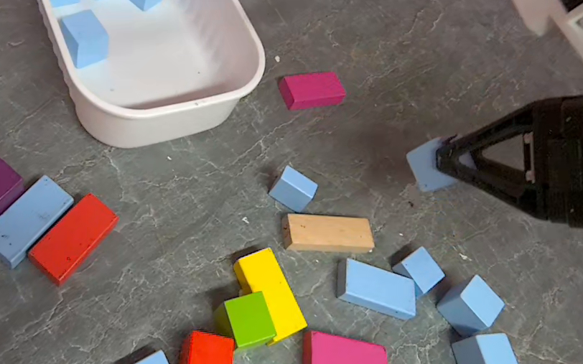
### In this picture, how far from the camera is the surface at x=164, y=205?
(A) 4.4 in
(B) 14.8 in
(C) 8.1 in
(B) 14.8 in

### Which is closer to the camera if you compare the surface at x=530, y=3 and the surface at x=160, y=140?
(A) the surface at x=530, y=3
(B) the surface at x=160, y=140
(A) the surface at x=530, y=3

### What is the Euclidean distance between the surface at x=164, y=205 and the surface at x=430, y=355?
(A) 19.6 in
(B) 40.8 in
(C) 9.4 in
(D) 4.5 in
(C) 9.4 in

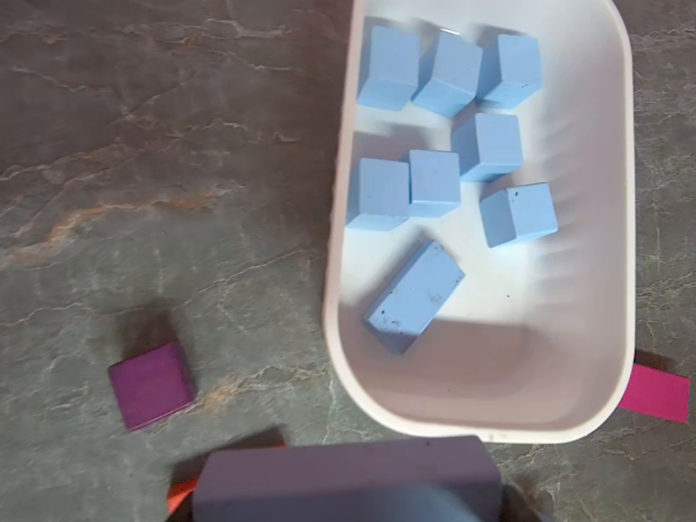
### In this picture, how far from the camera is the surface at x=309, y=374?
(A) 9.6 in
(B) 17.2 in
(A) 9.6 in

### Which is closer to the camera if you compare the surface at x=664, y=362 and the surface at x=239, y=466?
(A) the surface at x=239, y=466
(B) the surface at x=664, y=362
(A) the surface at x=239, y=466

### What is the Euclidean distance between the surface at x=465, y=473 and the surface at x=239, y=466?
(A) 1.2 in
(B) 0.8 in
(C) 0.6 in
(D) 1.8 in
(D) 1.8 in

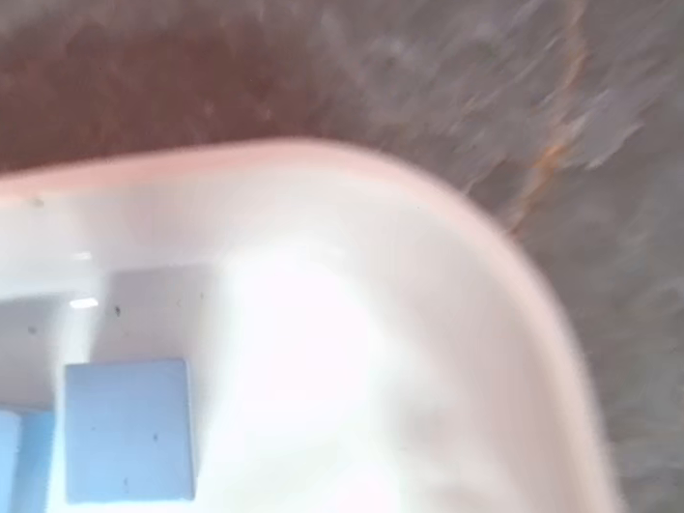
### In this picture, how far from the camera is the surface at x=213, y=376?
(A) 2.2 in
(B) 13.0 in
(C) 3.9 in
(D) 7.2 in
(D) 7.2 in

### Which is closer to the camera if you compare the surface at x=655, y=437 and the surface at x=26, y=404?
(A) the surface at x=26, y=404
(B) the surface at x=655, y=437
(A) the surface at x=26, y=404

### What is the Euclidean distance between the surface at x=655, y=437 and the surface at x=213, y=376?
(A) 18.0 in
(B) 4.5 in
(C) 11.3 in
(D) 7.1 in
(B) 4.5 in

